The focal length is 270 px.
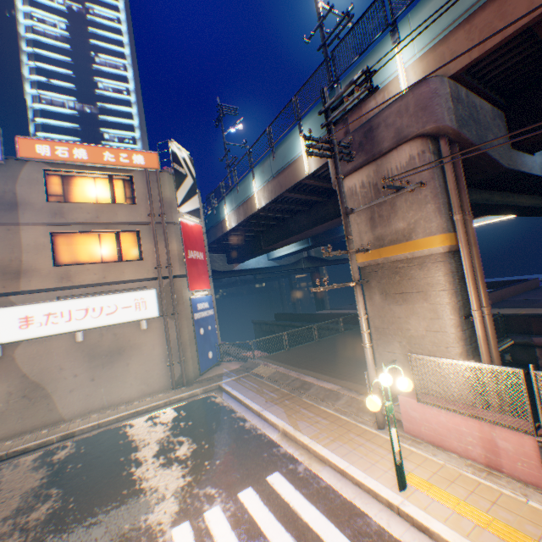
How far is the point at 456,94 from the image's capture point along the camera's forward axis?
7.54m

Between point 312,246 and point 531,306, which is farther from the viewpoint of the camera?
point 312,246

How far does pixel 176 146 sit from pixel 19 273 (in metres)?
10.5

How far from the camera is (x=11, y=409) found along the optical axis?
1098 centimetres

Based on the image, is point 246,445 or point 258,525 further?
point 246,445

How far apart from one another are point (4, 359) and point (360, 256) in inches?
580

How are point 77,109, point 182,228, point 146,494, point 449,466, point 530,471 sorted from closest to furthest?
point 530,471
point 449,466
point 146,494
point 182,228
point 77,109

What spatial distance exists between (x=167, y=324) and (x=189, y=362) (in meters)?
2.47

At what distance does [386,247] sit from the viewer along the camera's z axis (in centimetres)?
873

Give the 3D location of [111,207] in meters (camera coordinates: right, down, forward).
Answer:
(-8.07, -3.19, 13.70)

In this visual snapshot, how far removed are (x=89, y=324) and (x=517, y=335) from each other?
66.8 ft

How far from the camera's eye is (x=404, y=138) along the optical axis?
7.80 meters

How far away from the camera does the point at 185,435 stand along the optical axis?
9297 mm

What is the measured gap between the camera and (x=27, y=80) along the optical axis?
117 feet

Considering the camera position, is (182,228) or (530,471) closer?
(530,471)

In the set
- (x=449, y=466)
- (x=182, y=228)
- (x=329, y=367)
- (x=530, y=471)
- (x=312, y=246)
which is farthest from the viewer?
(x=312, y=246)

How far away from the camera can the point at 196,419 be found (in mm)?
10391

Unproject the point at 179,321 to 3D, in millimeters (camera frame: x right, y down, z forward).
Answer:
(-4866, 2668, 14352)

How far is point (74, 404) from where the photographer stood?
1200 centimetres

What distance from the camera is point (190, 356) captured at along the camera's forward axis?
1471 centimetres

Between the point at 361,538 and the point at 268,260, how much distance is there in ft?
101

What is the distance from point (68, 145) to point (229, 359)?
1423 centimetres

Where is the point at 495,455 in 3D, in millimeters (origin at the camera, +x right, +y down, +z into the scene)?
(4524, 3706, 5453)
